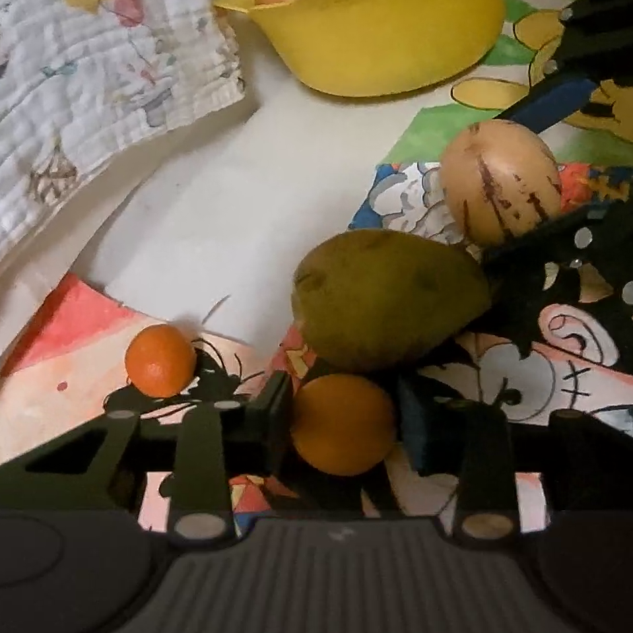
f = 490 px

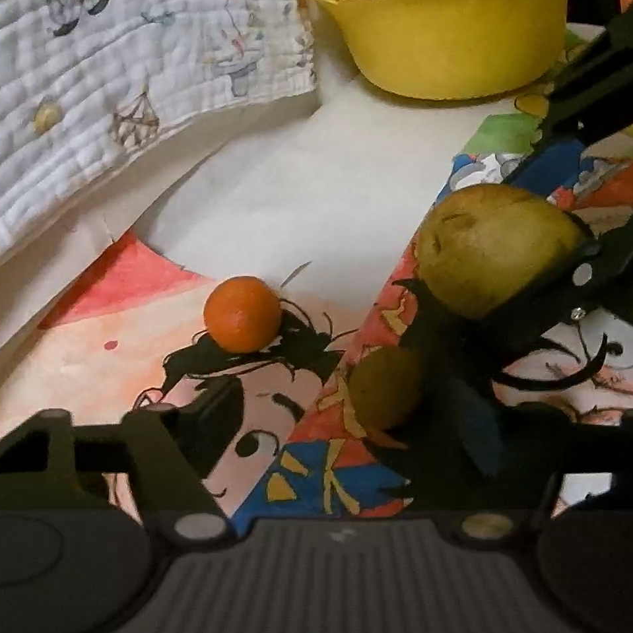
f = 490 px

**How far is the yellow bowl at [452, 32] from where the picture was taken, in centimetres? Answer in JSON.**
{"value_cm": 27.8}

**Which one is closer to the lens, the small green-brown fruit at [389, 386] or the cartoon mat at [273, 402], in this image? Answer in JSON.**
{"value": "small green-brown fruit"}

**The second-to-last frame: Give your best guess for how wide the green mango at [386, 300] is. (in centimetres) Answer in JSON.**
{"value_cm": 6.4}

